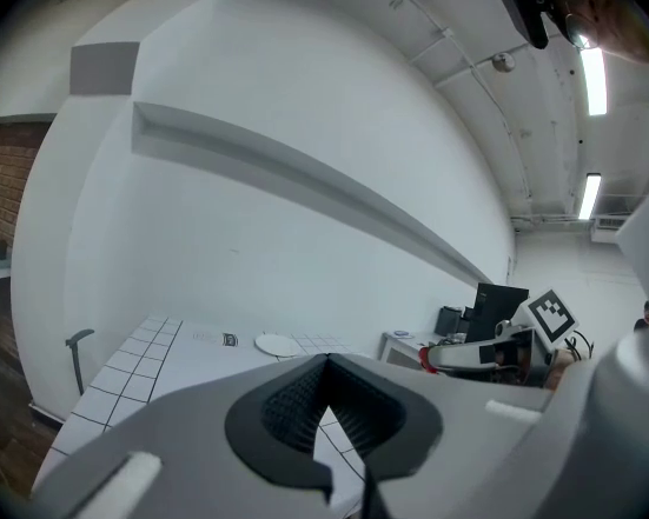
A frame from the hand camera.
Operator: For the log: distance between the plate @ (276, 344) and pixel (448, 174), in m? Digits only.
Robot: 1.635
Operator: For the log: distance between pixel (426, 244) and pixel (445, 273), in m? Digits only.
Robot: 0.426
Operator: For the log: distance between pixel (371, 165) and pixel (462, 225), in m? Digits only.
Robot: 1.083
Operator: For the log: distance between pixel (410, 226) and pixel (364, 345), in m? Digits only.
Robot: 0.811
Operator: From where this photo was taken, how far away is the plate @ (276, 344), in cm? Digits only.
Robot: 55.7
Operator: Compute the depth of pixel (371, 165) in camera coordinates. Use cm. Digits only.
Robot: 79.0
